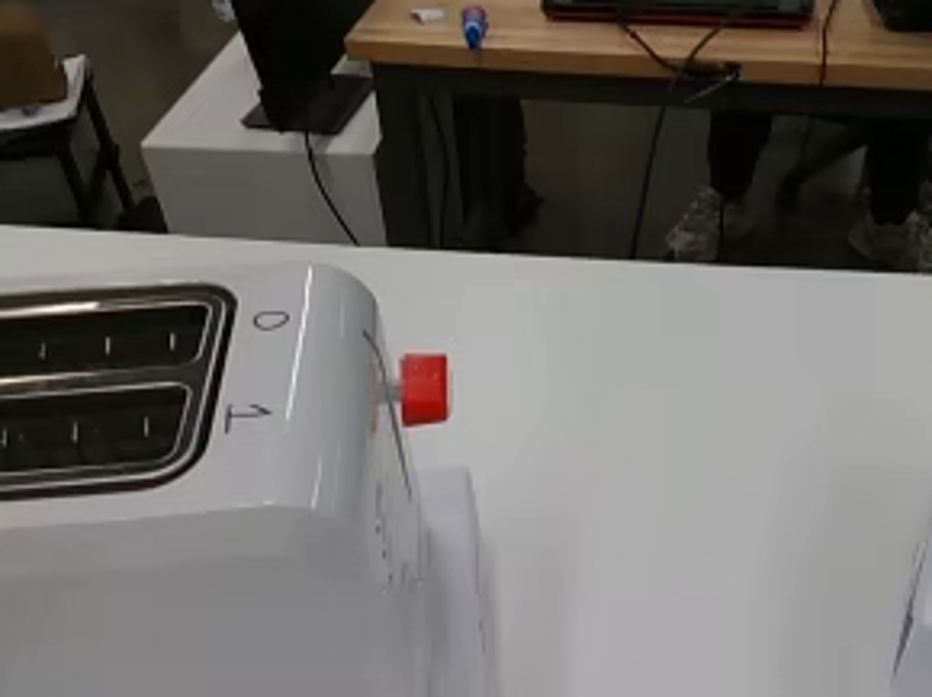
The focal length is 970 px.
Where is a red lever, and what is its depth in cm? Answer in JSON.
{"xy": [425, 390], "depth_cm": 40.0}
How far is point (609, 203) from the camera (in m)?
2.241
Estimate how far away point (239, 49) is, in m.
1.832
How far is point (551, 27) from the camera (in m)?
1.223
